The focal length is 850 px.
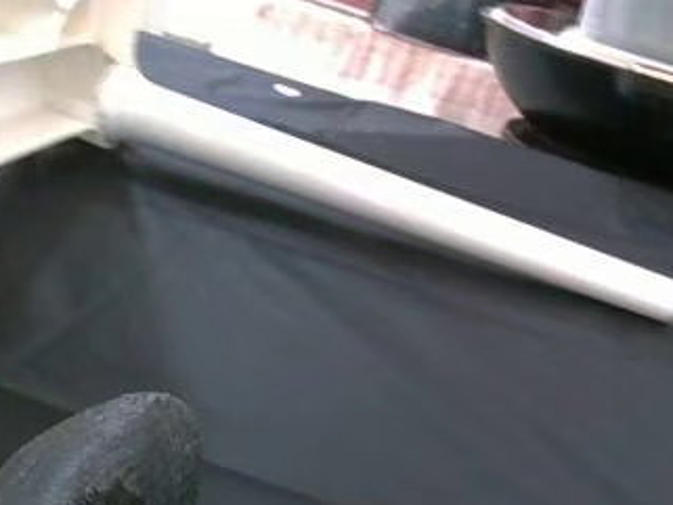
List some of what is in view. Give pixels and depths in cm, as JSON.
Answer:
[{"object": "dark bowl", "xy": [640, 114], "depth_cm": 82.3}]

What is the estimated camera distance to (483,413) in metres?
0.392

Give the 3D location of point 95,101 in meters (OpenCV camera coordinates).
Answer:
(-0.144, -0.090, 0.527)

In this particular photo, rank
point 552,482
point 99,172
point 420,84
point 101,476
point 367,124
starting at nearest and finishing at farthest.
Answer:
point 101,476 → point 552,482 → point 99,172 → point 367,124 → point 420,84

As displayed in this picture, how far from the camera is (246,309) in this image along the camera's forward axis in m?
0.433

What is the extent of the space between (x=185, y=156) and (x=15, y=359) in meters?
0.212

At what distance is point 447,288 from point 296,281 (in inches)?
3.71

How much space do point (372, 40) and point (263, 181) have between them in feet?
2.277

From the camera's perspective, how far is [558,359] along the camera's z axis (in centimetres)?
45.6

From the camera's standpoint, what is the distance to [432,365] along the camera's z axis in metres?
0.421

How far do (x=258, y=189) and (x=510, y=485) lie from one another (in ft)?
0.923

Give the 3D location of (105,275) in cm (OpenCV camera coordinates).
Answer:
(-11.4, 1.2, 43.1)

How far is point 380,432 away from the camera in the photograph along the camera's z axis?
362 millimetres

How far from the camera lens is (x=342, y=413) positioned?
36.9 cm

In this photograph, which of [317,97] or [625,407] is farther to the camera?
[317,97]

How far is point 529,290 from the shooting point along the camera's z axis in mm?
522

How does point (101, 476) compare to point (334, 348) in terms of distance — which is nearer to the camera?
point (101, 476)

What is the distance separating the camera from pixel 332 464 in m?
0.336
